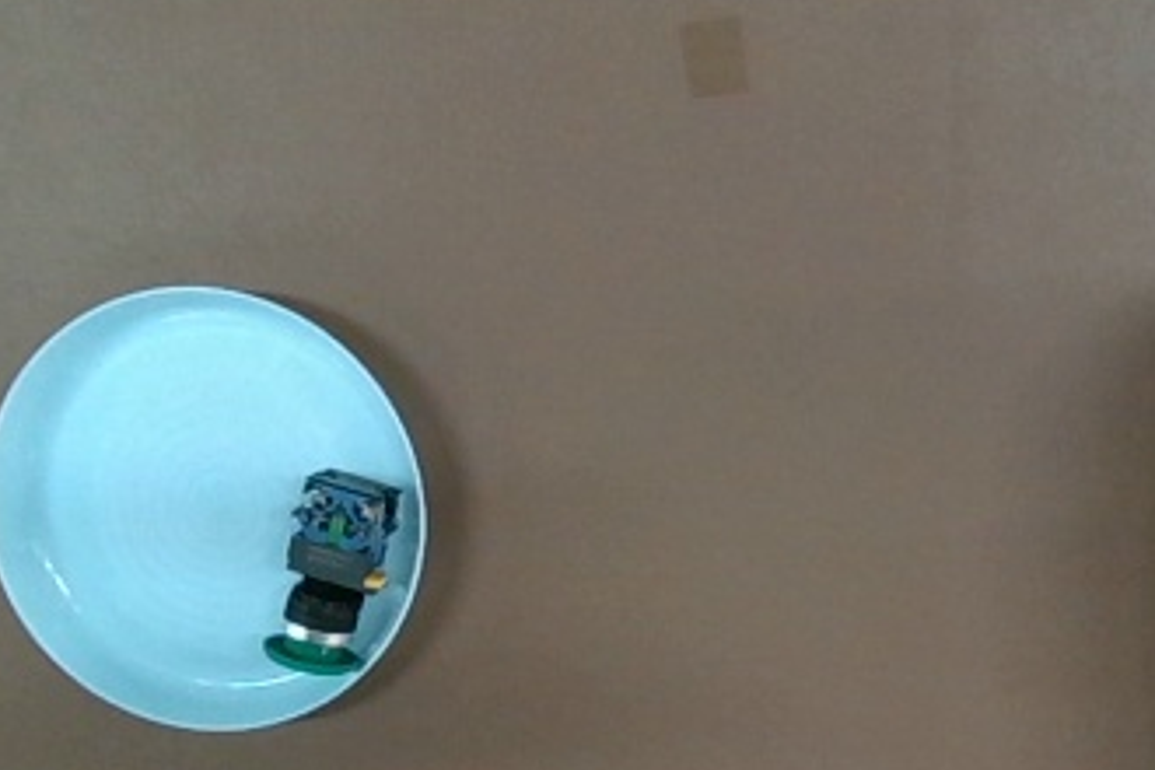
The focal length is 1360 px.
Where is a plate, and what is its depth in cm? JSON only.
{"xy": [155, 435], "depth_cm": 56.7}
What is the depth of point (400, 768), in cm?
58.8
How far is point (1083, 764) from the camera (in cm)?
56.9
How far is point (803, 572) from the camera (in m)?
0.563
